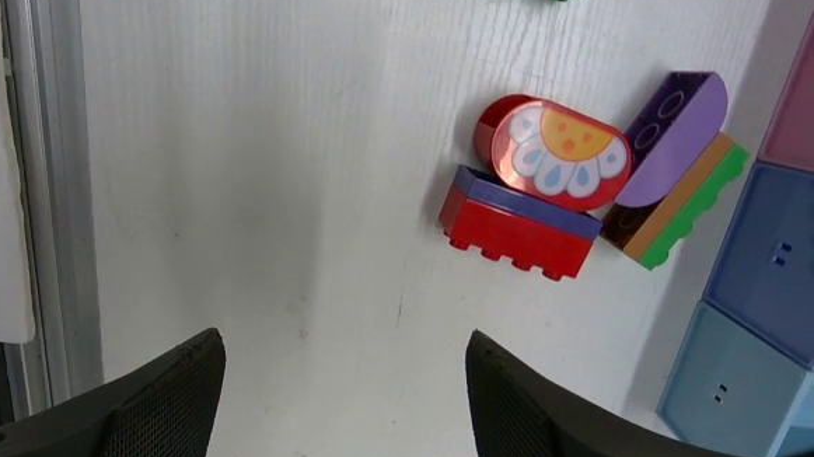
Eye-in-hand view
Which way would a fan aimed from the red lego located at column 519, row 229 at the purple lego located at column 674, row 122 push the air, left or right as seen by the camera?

right

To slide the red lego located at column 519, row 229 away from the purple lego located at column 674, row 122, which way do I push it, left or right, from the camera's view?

left

